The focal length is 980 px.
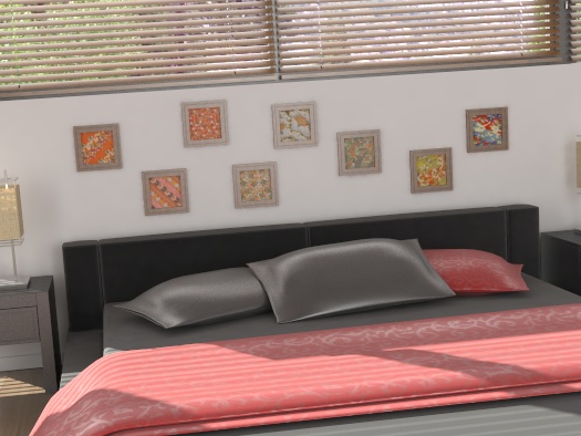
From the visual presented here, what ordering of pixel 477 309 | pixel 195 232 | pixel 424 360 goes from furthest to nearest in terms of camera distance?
pixel 195 232, pixel 477 309, pixel 424 360

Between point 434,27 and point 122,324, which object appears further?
point 434,27

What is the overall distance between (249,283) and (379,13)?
1.64 meters

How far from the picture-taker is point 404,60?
483 cm

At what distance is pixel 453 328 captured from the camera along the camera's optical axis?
131 inches

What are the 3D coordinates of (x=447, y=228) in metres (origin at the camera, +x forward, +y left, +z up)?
(4.47, -0.71, -0.05)

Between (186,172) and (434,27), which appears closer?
(186,172)

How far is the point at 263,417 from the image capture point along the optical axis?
2550 millimetres

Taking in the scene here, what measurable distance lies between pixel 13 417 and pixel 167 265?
3.12 ft

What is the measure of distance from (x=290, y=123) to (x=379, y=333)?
1458 millimetres

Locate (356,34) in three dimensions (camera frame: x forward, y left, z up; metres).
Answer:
(4.77, -0.32, 0.88)

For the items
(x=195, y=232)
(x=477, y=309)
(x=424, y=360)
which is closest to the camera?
(x=424, y=360)

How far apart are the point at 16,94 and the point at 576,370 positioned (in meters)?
2.86

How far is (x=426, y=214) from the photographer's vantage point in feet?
14.7

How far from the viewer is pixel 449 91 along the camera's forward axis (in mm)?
4593

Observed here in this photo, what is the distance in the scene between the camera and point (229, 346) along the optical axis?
323 centimetres

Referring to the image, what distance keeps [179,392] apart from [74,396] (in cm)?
50

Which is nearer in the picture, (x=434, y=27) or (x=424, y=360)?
(x=424, y=360)

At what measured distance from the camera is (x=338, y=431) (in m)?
2.49

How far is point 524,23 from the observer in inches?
194

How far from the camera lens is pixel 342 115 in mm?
4509

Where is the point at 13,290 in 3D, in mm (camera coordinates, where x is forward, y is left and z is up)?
(3993, 1143, -299)

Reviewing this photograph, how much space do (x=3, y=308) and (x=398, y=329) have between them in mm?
1617
